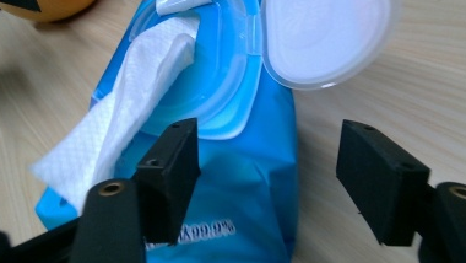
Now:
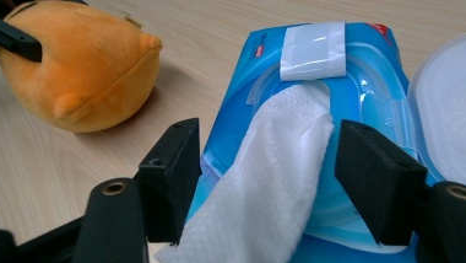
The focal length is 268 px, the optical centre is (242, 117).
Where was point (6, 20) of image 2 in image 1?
moved
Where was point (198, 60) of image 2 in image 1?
hidden
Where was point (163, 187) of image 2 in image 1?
on the gripper
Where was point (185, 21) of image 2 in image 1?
out of view
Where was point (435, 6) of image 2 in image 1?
out of view
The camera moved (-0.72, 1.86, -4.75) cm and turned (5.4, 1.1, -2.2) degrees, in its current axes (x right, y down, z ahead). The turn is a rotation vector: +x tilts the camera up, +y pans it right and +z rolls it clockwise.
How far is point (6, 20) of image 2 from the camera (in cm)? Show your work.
Same point in image 1: it moved, so can't triangulate
Estimated depth: about 21.8 cm
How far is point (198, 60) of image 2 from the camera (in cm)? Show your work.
Same point in image 1: hidden, so can't triangulate
Estimated depth: about 32.2 cm
